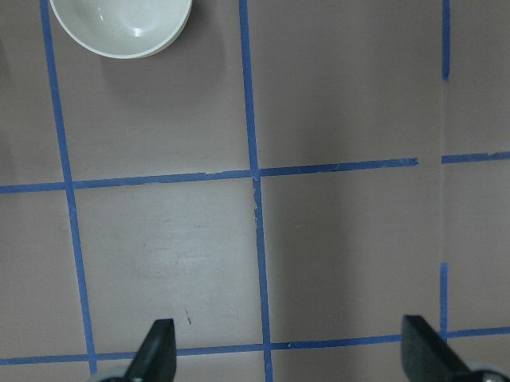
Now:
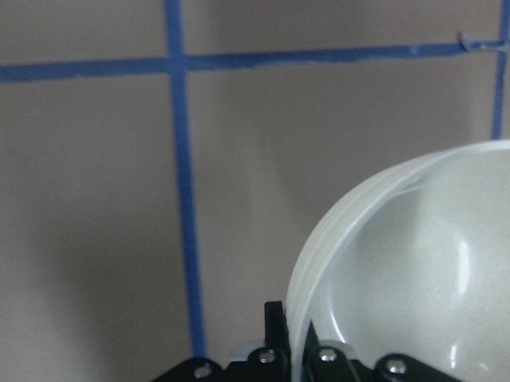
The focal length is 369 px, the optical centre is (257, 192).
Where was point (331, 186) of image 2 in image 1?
[381, 65]
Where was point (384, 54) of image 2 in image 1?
out of view
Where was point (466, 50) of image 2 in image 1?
out of view
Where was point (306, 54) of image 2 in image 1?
out of view
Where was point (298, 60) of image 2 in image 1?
out of view
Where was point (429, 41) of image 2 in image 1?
out of view
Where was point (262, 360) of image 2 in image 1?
on the gripper
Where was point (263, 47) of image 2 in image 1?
out of view
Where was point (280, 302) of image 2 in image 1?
on the gripper
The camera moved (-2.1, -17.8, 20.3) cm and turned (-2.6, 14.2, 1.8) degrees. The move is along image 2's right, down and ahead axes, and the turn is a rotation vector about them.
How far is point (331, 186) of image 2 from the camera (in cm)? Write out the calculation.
Match in image 1: (381, 65)
Lens distortion: small
Corrected for the turn = (381, 65) rotated by (2.6, -14.2, -1.8) degrees = (282, 50)
Disparity in y = 50 - 186 = -136 px
Pixels from centre = 50 - 192 = -142 px
Depth = (focal length * move down - pixels from centre * move ahead) / disparity = (369 * (-17.8) - (-142) * 20.3) / (-136) = (-6568.2 - (-2882.6)) / (-136) = -3685.6 / (-136) = 27.1 cm
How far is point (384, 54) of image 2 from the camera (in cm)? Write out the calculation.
Match in image 1: out of view, so can't triangulate
Depth by eye ~ 26.2 cm
